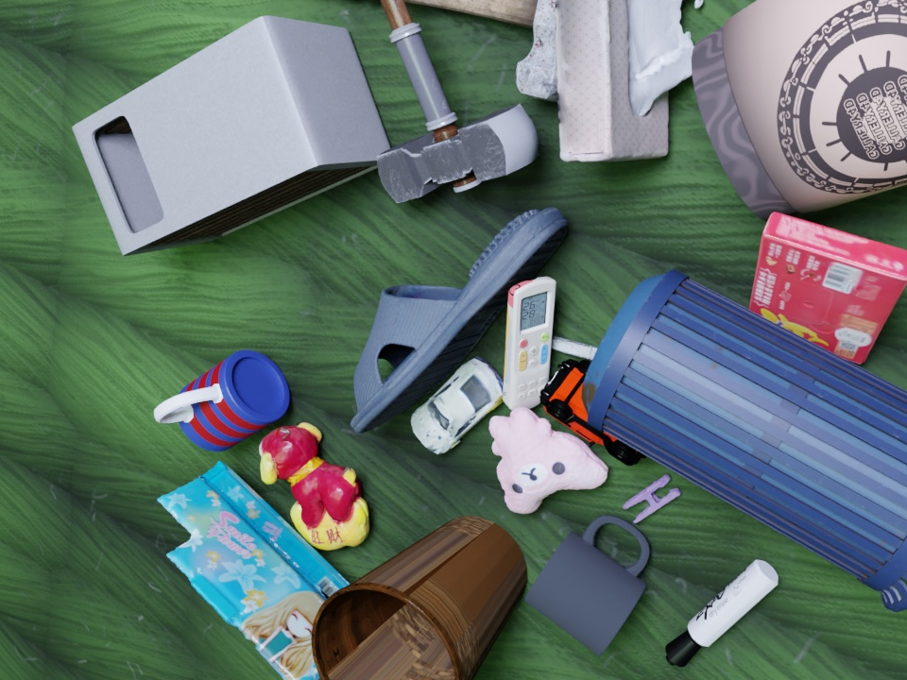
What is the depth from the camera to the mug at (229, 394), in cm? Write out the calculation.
Edge pixels: (185, 435), (282, 371)
True size parallel to the image plane ~ 11.0 cm
Apparent size = sqrt((282 - 185)**2 + (435 - 371)**2) = 116 px
Focal length ~ 870 px
Distance = focal length * true size / apparent size = 870 * 11.0 / 116 = 82.5 cm
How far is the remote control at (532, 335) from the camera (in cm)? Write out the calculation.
Edge pixels: (533, 278), (527, 408)
True size parallel to the image plane ~ 10.5 cm
Apparent size = sqrt((533 - 527)**2 + (408 - 278)**2) = 130 px
Distance = focal length * true size / apparent size = 870 * 10.5 / 130 = 70.3 cm
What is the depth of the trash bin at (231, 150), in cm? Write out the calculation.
Edge pixels: (95, 190), (363, 72)
True size parallel to the image plane ~ 25.0 cm
Apparent size = sqrt((363 - 95)**2 + (190 - 72)**2) = 293 px
Distance = focal length * true size / apparent size = 870 * 25.0 / 293 = 74.2 cm
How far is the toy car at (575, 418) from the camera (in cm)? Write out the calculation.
Edge pixels: (569, 359), (629, 465)
True size parallel to the image plane ~ 9.8 cm
Apparent size = sqrt((629 - 569)**2 + (465 - 359)**2) = 122 px
Distance = focal length * true size / apparent size = 870 * 9.8 / 122 = 69.9 cm
